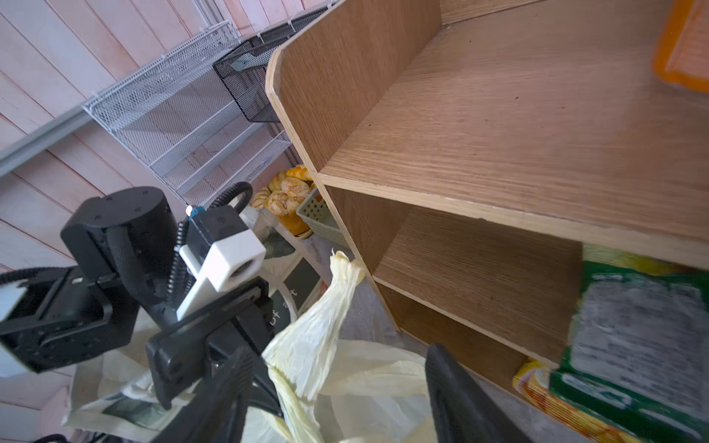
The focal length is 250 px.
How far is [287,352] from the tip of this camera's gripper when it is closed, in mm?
86

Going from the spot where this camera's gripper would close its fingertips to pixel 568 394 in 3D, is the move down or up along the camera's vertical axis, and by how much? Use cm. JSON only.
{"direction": "down", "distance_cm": 5.6}

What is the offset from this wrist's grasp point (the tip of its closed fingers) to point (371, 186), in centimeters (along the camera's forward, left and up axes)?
(7.1, -2.4, 7.0)

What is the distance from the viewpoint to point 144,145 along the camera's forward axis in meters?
0.558

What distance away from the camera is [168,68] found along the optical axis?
1.701ft

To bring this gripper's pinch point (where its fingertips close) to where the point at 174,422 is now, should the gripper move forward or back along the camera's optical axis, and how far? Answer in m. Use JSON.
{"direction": "back", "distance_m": 0.034}

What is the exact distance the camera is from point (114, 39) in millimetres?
527

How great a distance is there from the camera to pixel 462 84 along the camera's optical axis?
19.5 cm

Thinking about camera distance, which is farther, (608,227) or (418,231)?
(418,231)

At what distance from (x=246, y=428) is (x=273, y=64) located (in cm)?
37.6

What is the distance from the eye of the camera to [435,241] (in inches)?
11.38

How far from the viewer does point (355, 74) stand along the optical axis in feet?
0.681

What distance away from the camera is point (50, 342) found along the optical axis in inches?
7.81

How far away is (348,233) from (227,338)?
5.20 inches

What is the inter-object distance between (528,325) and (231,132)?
2.335ft

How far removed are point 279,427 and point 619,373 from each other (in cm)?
22.4

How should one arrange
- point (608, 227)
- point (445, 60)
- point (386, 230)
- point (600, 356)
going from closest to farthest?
point (608, 227), point (600, 356), point (445, 60), point (386, 230)

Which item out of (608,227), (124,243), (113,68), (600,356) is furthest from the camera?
(113,68)

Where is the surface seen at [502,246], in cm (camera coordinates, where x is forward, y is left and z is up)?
(25.6, -17.1, -2.9)

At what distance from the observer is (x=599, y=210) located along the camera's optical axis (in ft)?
0.318

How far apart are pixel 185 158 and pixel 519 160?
0.686 m

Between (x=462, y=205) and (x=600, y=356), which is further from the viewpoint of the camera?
(x=600, y=356)

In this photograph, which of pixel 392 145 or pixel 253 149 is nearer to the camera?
pixel 392 145

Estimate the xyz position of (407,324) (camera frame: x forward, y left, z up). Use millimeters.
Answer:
(392, -111, -160)

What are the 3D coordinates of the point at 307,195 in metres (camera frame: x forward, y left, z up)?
(0.627, 0.077, 0.053)

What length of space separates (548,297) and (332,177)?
21.0 cm

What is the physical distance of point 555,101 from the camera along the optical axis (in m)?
0.143
